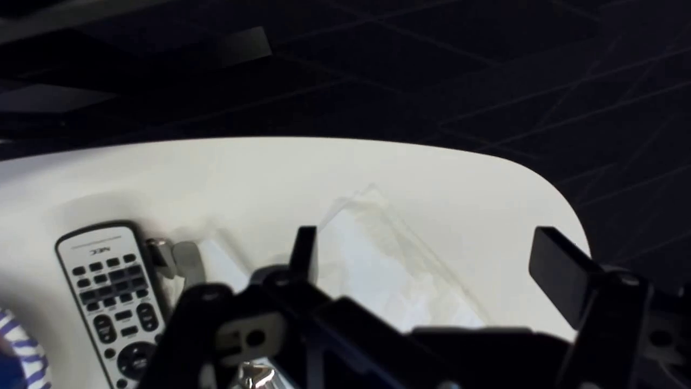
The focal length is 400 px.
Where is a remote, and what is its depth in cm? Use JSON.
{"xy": [116, 302], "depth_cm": 26.7}
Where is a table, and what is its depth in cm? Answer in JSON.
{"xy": [259, 173], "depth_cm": 29.2}
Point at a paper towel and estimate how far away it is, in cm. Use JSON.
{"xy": [388, 264], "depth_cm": 32.8}
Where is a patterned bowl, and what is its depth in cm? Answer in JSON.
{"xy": [30, 356], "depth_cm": 25.8}
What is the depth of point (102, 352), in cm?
27.2
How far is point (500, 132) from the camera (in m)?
1.191
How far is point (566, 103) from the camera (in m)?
1.229
